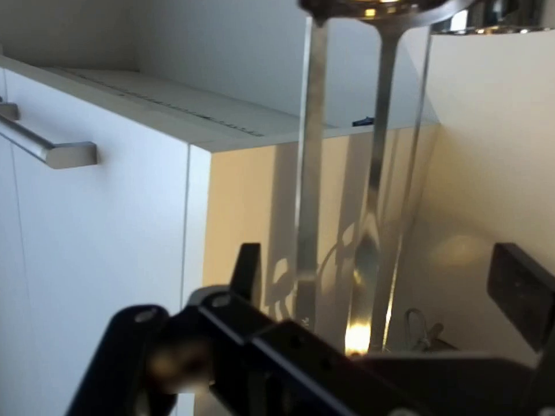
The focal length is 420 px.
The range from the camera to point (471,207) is 46cm.
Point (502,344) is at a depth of 46cm.
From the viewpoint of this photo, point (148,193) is 29cm away.
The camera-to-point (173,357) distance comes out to 11cm.
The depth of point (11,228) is 51cm.
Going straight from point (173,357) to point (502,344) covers 46cm.
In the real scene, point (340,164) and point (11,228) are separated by 40cm, point to point.
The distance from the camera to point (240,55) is 65cm.
